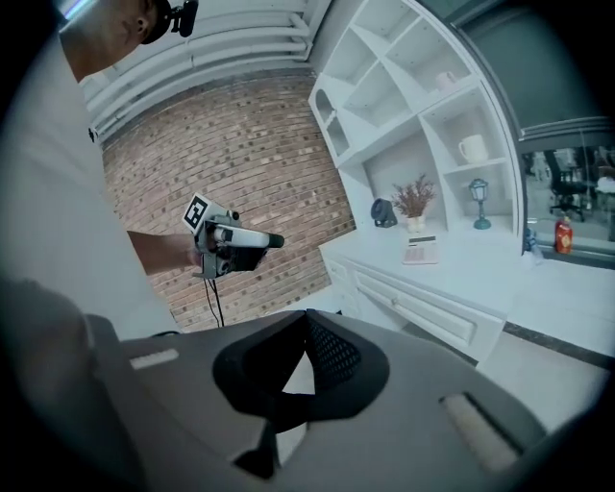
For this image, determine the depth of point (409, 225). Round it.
63cm
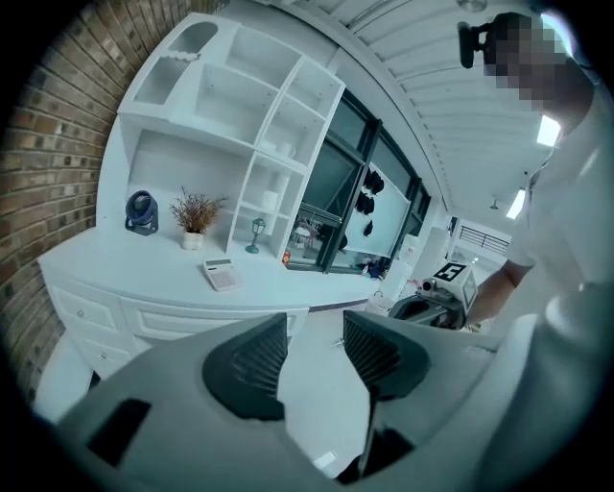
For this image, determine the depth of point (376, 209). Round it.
214cm
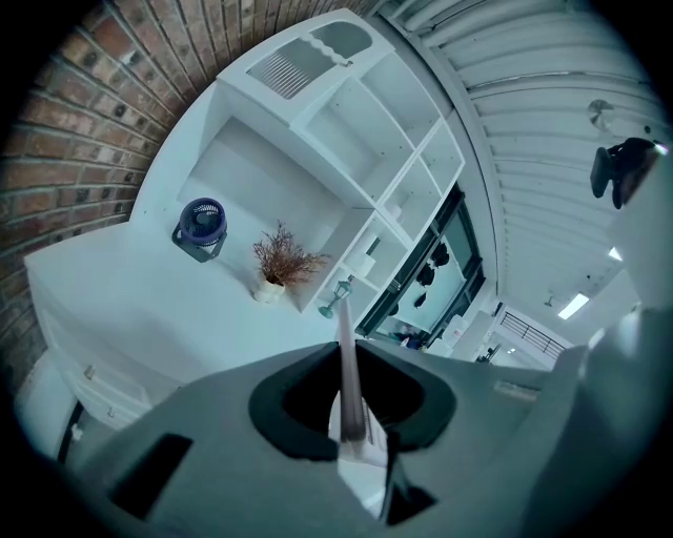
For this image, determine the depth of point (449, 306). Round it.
270cm
